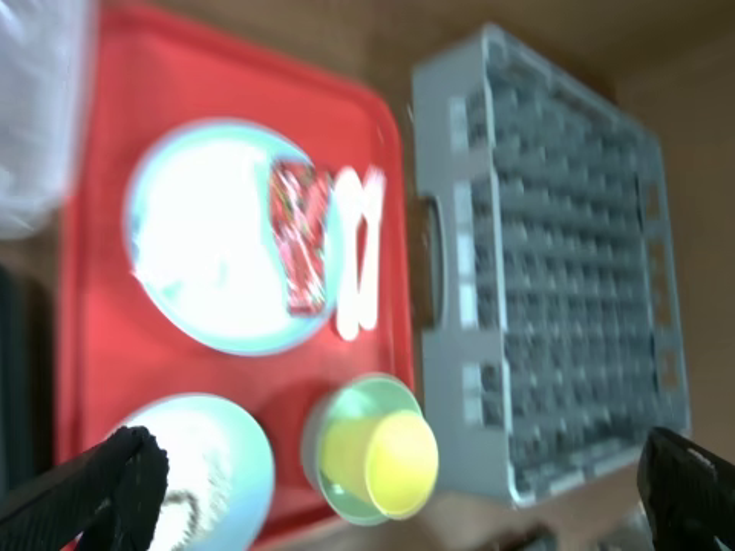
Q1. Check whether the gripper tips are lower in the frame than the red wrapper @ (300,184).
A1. yes

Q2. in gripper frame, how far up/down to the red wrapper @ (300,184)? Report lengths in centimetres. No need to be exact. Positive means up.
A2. -5

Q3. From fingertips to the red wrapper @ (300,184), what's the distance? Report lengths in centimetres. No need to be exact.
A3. 37

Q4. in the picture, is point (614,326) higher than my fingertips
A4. yes

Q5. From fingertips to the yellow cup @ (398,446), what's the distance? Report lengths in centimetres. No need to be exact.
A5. 35

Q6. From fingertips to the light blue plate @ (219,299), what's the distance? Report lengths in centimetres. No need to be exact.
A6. 32

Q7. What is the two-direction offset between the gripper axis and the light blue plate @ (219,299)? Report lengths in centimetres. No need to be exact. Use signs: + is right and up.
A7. [-14, -11]

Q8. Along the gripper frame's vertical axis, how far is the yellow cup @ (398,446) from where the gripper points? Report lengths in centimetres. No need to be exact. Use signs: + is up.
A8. -25

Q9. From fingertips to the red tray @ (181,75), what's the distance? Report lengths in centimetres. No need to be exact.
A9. 39

